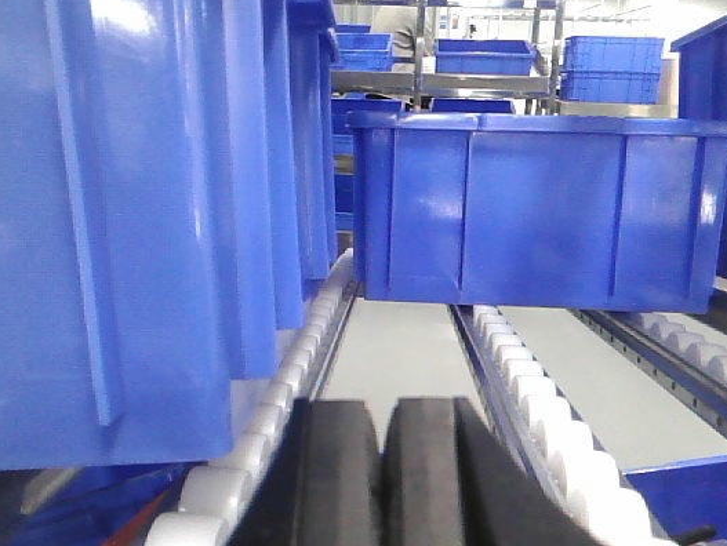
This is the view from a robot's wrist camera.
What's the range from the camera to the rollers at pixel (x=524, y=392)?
~44.1 centimeters.
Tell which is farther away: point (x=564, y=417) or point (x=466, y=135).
Point (x=466, y=135).
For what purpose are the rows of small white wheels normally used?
They are normally used to let containers roll or slide smoothly along a track.
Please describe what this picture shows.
The picture shows a dark two-fingered gripper in front of large blue plastic bins on tracks of white rollers, with shelves holding more blue bins in the background.
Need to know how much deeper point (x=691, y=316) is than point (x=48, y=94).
~44.1 centimeters.
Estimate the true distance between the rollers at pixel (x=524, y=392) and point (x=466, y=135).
~25.2 centimeters.
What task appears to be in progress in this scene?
The gripper appears to be positioned to handle the blue bins resting on the roller tracks.
